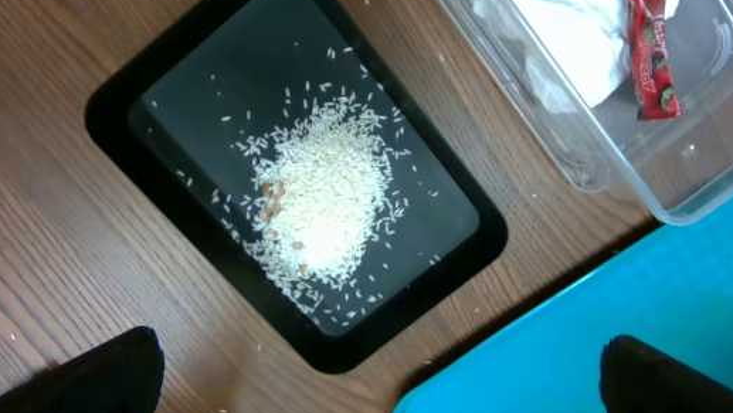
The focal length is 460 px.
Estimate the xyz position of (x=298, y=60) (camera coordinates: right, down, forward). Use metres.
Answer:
(-0.051, -0.110, 0.345)

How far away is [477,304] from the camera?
1.310 ft

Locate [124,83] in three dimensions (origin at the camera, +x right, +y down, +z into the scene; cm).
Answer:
(-18.0, -9.2, 34.5)

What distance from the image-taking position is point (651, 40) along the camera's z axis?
305 millimetres

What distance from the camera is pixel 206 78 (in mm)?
346

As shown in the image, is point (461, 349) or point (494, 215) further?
point (461, 349)

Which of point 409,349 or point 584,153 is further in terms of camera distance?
point 409,349

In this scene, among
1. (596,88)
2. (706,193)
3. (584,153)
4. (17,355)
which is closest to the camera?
(706,193)

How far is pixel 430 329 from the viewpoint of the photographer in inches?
15.88

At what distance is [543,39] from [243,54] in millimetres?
220

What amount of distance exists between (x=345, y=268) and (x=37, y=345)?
10.36 inches

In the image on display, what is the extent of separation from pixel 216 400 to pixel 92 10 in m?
0.327

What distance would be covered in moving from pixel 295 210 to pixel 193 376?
0.173 m

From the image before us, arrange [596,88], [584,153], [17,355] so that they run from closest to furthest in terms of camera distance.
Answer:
[596,88], [584,153], [17,355]

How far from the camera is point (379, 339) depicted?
1.300 feet

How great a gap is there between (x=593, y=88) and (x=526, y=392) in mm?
274

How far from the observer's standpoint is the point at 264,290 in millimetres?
387

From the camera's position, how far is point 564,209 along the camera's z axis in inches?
15.03

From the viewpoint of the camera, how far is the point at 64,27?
335mm

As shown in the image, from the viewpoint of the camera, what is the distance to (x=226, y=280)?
1.259 feet

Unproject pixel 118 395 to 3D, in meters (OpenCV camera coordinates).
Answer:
(-0.043, 0.033, 0.083)

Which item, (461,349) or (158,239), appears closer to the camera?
(158,239)
